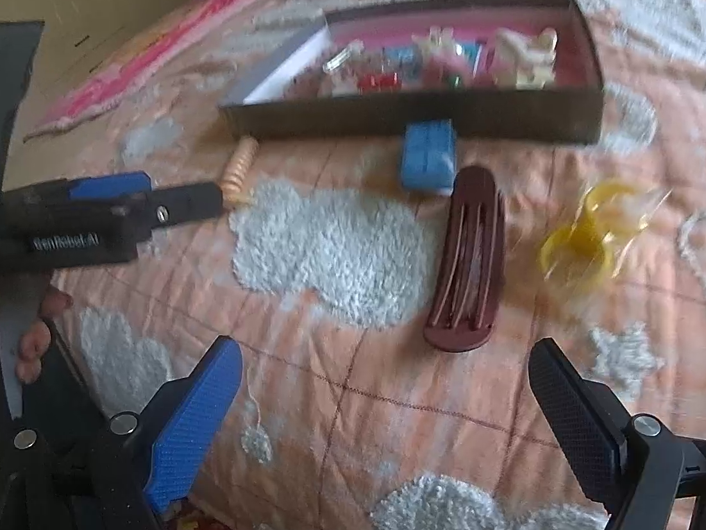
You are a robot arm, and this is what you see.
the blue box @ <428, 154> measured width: 3.2 centimetres
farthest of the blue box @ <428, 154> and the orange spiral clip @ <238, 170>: the orange spiral clip
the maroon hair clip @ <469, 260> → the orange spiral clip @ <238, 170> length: 18.2 centimetres
